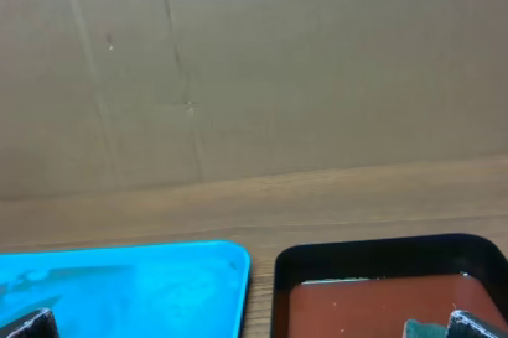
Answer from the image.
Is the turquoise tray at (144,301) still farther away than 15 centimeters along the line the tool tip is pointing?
yes
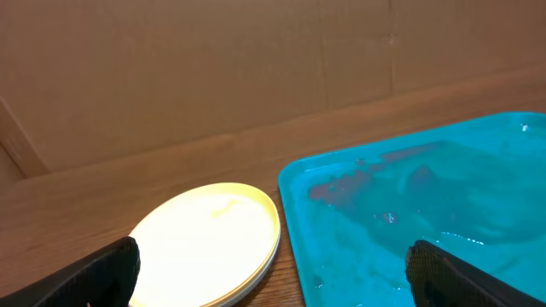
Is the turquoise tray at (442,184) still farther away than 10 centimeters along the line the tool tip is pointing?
yes
